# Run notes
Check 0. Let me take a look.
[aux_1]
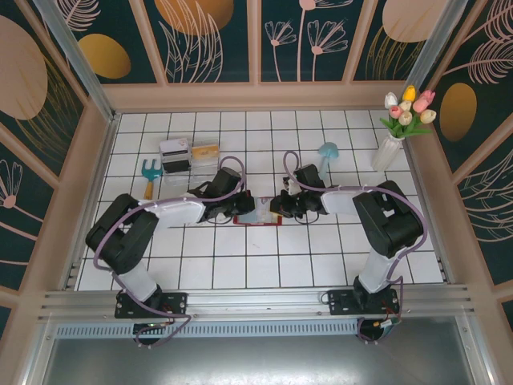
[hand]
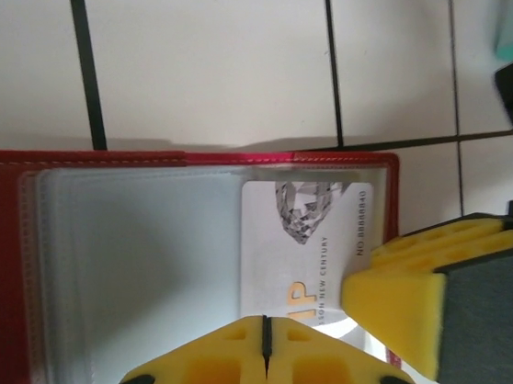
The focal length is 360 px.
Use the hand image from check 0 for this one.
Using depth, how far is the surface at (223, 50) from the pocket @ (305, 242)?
about 7.4 centimeters
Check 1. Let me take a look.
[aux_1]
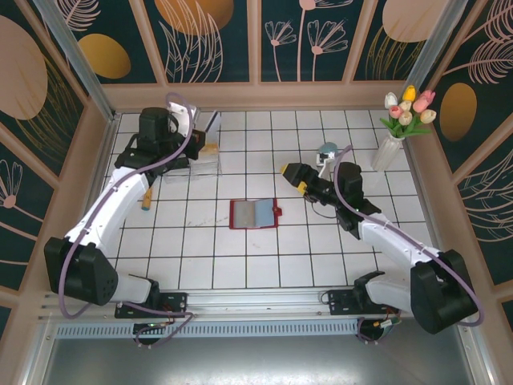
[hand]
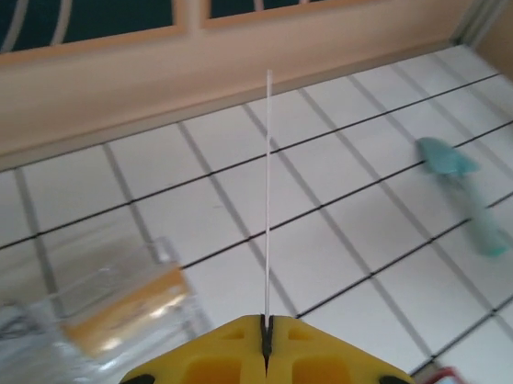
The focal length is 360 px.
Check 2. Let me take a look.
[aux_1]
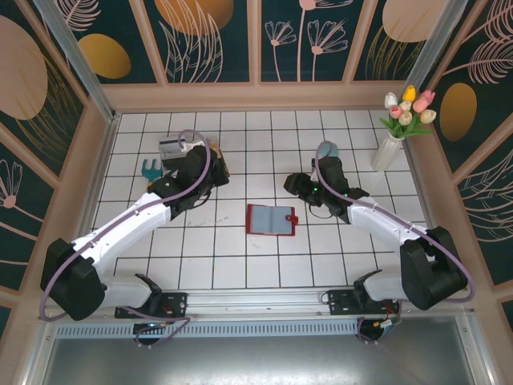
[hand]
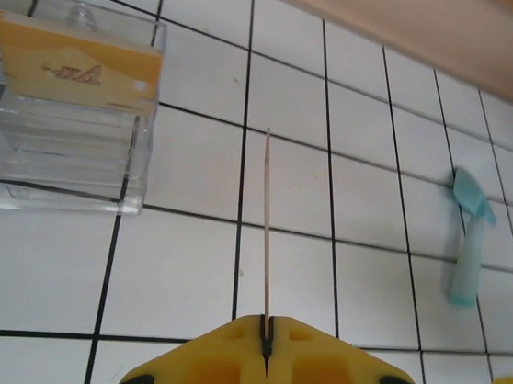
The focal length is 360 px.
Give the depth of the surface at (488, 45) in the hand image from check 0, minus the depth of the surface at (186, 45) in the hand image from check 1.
-22.7 centimeters
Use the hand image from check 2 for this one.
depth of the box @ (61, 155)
about 27.8 centimeters
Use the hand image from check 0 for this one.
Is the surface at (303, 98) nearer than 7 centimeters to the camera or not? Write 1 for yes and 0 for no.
0
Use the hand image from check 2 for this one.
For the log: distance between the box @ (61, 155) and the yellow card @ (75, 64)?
about 8.4 centimeters
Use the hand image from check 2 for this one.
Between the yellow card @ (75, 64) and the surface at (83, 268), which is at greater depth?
the surface at (83, 268)
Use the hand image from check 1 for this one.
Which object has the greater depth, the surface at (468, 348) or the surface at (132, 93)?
the surface at (132, 93)
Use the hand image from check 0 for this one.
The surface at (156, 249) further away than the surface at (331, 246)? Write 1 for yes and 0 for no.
0
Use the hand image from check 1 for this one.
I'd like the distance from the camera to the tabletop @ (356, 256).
about 41.0 centimeters
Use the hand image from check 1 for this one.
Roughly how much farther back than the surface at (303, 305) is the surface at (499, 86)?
about 28.2 centimeters
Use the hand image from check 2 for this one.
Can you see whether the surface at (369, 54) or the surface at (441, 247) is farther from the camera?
the surface at (369, 54)
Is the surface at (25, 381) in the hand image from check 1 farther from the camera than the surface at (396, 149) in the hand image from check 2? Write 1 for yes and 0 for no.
0
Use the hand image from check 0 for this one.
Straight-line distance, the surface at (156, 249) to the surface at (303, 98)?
about 8.4 centimeters
